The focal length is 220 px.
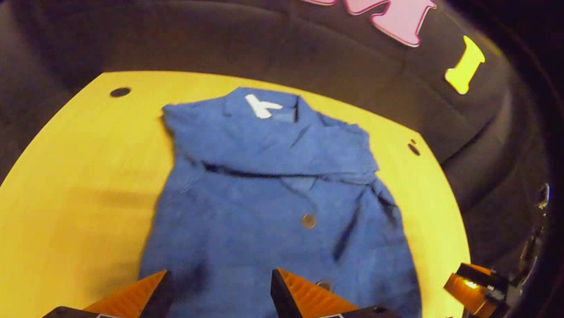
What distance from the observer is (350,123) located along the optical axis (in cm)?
59.1

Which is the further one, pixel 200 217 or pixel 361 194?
pixel 361 194

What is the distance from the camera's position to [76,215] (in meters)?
0.199

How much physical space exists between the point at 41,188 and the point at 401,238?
62.9 cm

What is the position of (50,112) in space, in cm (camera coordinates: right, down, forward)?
(-74.7, -24.7, 42.3)

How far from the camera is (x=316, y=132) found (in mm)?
451

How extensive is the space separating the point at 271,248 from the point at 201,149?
0.195m

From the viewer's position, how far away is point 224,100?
18.70 inches

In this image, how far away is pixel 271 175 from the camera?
333 mm

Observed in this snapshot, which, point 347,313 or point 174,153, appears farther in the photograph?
point 174,153

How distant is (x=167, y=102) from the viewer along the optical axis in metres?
0.442

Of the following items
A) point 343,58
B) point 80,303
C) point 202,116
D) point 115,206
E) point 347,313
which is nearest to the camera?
point 347,313

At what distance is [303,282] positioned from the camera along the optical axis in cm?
11.7

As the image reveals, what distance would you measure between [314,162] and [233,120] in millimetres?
180

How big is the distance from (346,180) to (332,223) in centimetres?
9.6

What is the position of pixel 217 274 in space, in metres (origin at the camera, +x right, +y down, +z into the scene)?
(-0.068, 0.149, 0.211)

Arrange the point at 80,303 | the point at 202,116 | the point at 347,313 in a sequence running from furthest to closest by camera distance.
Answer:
the point at 202,116 → the point at 80,303 → the point at 347,313

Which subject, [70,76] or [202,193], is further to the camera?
[70,76]

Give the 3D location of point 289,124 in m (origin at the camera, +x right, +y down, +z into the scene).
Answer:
(0.019, -0.083, 0.463)

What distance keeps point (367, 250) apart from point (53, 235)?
1.523 feet

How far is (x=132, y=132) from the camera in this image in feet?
1.132

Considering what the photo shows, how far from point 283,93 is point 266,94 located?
0.151 feet

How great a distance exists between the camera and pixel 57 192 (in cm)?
20.7
